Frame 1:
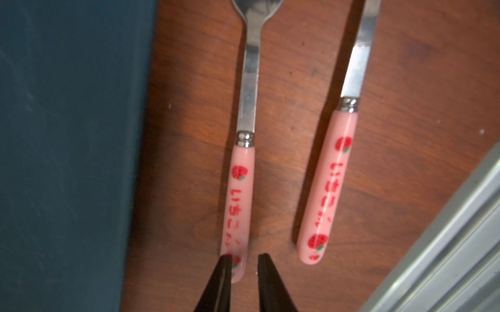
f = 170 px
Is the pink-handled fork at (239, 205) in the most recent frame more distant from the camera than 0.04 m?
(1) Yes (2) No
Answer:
(1)
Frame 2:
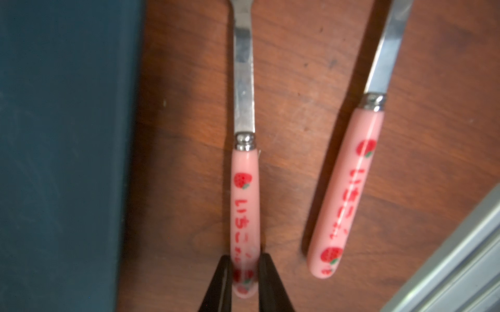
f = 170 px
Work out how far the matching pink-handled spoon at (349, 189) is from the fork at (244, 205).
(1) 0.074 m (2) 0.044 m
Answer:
(2)
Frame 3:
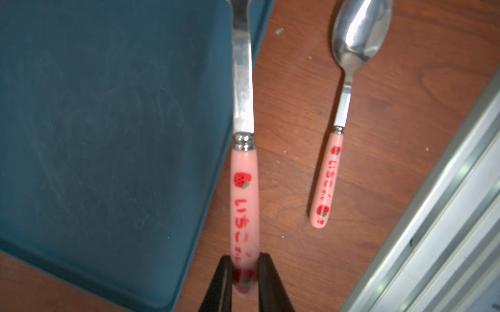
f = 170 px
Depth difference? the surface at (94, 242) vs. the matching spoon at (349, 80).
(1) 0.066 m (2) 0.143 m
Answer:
(1)
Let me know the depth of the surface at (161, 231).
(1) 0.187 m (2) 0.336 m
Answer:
(1)
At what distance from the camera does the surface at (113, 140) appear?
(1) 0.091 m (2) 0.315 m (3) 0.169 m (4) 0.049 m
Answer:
(3)
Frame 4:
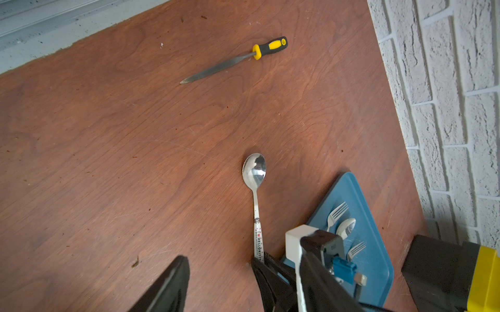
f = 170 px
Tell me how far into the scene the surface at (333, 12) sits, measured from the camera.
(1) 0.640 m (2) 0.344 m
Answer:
(2)
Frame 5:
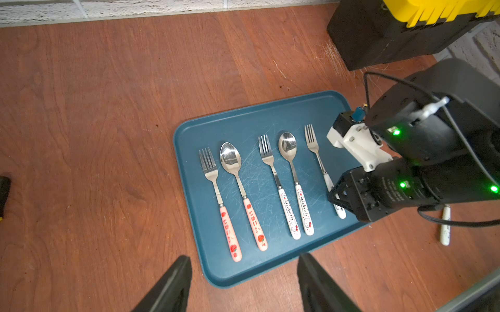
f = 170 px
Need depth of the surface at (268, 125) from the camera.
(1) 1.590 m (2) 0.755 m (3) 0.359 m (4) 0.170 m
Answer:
(3)
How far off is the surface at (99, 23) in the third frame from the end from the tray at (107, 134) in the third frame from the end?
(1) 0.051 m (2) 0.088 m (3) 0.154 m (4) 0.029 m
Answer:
(2)
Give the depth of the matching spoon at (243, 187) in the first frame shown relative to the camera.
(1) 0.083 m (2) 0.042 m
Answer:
(1)
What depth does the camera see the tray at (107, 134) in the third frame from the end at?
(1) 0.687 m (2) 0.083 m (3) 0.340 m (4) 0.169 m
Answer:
(4)
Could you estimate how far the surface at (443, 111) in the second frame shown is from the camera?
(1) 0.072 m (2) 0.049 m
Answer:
(1)
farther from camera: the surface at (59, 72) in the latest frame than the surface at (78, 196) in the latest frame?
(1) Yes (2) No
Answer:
(1)
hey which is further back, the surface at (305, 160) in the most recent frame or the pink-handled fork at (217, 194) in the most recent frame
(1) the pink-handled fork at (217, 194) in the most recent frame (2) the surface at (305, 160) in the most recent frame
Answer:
(2)
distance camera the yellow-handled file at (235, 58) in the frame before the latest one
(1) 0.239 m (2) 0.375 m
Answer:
(1)
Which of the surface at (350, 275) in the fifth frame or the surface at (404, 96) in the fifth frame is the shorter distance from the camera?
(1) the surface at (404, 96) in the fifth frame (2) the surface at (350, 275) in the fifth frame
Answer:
(1)
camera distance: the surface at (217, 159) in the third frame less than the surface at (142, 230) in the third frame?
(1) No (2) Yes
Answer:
(2)
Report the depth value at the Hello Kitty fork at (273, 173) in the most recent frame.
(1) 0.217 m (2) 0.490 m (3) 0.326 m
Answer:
(3)
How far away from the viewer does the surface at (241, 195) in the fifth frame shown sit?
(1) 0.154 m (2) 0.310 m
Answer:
(2)
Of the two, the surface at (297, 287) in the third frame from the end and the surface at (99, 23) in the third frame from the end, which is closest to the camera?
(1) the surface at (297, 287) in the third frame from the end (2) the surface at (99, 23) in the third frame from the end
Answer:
(2)
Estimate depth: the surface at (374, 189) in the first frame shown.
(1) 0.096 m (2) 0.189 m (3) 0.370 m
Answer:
(1)
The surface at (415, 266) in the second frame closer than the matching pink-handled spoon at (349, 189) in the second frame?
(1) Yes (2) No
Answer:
(2)
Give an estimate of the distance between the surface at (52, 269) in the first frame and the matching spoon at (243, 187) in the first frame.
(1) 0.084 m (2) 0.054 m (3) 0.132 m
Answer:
(3)
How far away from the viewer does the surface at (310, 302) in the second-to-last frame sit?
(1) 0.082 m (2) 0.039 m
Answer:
(1)
